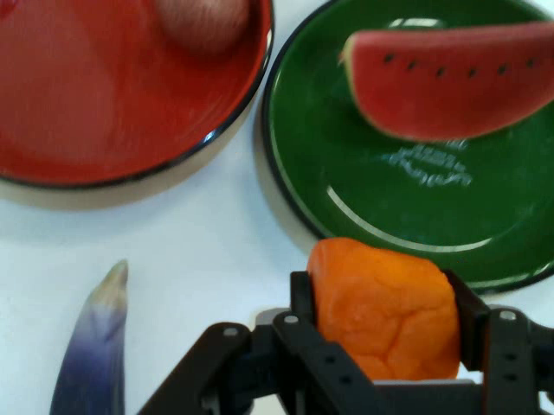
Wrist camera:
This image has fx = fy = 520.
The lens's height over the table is 32 centimetres.
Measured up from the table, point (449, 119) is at 3 centimetres.
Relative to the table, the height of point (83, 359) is 3 centimetres.
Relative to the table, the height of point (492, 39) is 8 centimetres.
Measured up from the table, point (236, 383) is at 19 centimetres.
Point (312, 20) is 4 centimetres above the table.
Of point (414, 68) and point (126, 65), point (126, 65) is lower.
